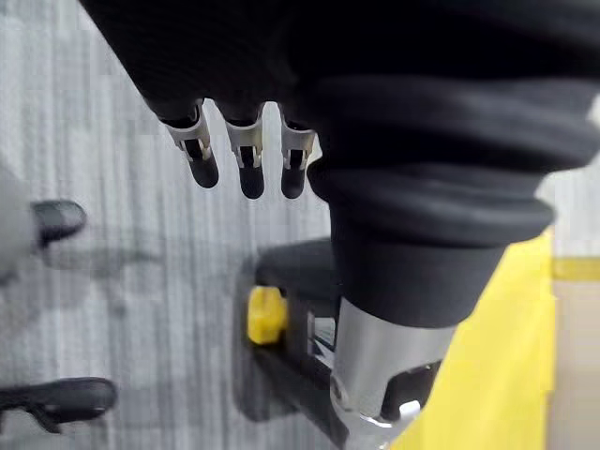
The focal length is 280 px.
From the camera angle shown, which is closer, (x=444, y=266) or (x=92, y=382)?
(x=444, y=266)

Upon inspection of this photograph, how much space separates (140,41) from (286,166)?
103 millimetres

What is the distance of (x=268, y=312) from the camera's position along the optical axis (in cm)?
56.7

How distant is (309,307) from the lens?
0.46 metres

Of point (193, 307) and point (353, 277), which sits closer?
point (353, 277)

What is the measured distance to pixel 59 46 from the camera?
0.47m

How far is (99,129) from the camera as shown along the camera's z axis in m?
0.50

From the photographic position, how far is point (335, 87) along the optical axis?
53mm

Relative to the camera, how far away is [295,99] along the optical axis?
62 mm

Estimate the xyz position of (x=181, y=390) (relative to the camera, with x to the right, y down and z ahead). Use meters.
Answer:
(-0.239, 0.296, 0.539)

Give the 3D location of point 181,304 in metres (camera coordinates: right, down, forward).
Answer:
(-0.241, 0.135, 0.543)

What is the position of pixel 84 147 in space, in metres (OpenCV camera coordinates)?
(-0.379, -0.145, 0.485)

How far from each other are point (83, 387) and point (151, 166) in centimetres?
38.8

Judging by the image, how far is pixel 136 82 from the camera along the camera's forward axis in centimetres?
8.5

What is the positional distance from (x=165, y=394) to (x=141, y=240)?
0.940 feet

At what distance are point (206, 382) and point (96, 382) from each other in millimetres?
181

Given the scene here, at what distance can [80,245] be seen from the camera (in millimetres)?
477

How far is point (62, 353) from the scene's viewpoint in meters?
0.46

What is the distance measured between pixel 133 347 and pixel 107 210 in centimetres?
24.5

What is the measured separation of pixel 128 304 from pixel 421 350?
558 mm

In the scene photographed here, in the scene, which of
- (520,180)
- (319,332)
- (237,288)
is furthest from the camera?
(237,288)

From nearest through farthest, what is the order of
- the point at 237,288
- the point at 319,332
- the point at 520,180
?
the point at 520,180 → the point at 319,332 → the point at 237,288

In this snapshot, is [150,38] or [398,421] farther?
[398,421]
